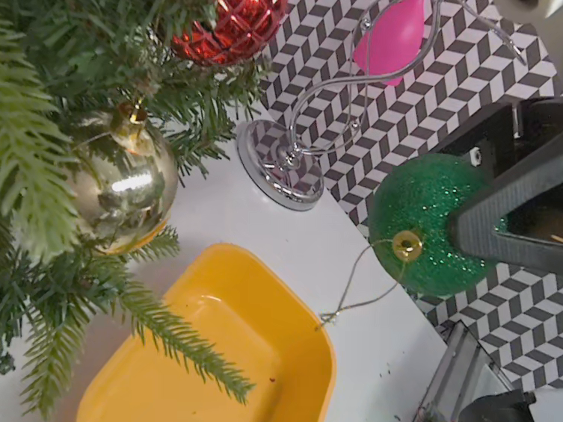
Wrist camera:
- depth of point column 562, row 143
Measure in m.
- Maybe 0.201 meters.
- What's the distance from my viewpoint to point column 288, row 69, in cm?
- Maybe 81.1 centimeters.
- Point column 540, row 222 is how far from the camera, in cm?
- I'd say 22.2 centimeters.
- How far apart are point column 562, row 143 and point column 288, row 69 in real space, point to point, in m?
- About 0.648 meters, straight-line.
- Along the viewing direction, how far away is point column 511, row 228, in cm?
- I'd estimate 21.8 centimeters.
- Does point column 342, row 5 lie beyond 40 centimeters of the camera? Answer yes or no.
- yes
